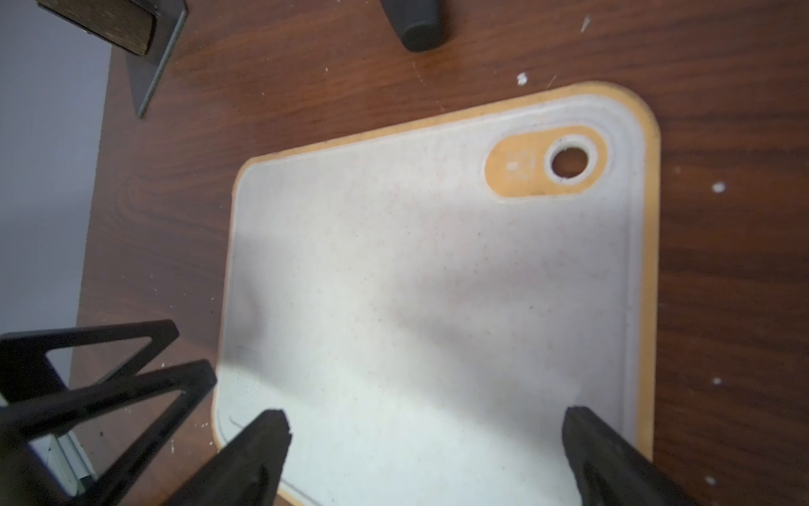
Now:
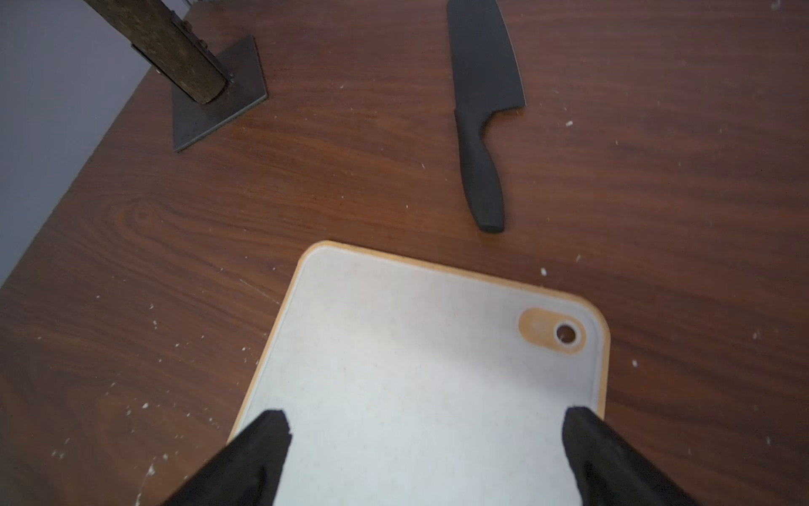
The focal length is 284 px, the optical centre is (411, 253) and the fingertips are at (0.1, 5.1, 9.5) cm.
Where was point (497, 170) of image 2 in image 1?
out of view
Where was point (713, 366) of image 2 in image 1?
out of view
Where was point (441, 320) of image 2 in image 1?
[379, 207]
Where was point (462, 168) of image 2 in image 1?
out of view
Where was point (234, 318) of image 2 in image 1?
[203, 270]
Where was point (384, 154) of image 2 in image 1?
[295, 12]
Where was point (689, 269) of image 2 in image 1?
out of view
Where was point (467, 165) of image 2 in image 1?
out of view
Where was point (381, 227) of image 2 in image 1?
[303, 113]
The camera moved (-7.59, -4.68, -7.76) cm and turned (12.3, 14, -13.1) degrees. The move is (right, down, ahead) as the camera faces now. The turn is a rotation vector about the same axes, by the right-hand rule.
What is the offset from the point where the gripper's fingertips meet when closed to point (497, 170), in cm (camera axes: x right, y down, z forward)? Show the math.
Match in image 1: out of view, so can't triangulate
Depth by eye ≈ 26.1 cm
Right of the camera ≈ 7.9 cm
Down from the camera ≈ -7.1 cm
From the fingertips = (right, down, depth) - fingertips = (7.9, -7.1, 26.1) - (0.1, 5.1, 9.5) = (7.8, -12.2, 16.6) cm
Between the fingers? no
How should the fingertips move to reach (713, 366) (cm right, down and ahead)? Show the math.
Match in image 1: out of view, so can't triangulate
Depth by eye ≈ 17.8 cm
Right of the camera ≈ 19.0 cm
Down from the camera ≈ 6.6 cm
From the fingertips = (right, down, depth) - fingertips = (19.0, 6.6, 17.8) - (0.1, 5.1, 9.5) = (18.9, 1.5, 8.3) cm
Between the fingers? no
